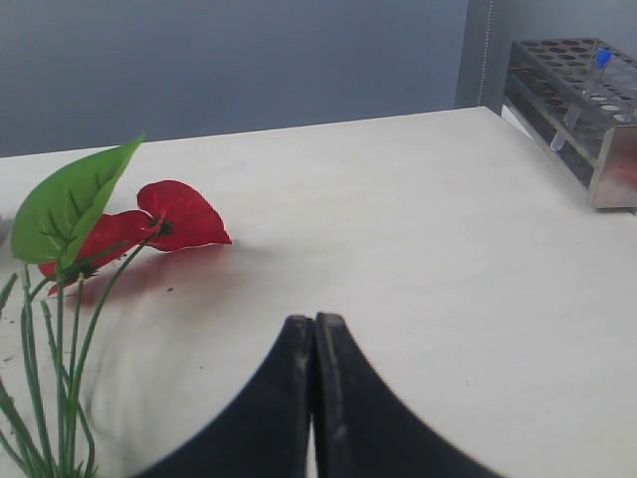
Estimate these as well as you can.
1. Between the spot at column 546, row 136 and the spot at column 275, row 120, which is further from where the shot was taken?
the spot at column 275, row 120
2. Determine the distance from the spot at column 275, row 120 to the spot at column 227, row 439. Roughly is fine.
about 979 millimeters
3. From the camera's viewpoint, is the spot at column 172, row 127 closer in than the spot at column 227, row 439? Answer yes or no.
no
4. depth check: the spot at column 368, row 71 vs the spot at column 234, row 338, which is farther
the spot at column 368, row 71
5. How long would a straight line from the spot at column 368, row 71 to the spot at column 172, row 127 be? Roughly is fine.
about 412 millimeters
6. How far does the camera sit from the spot at column 344, row 110? Roughly is fine.
about 1036 millimeters
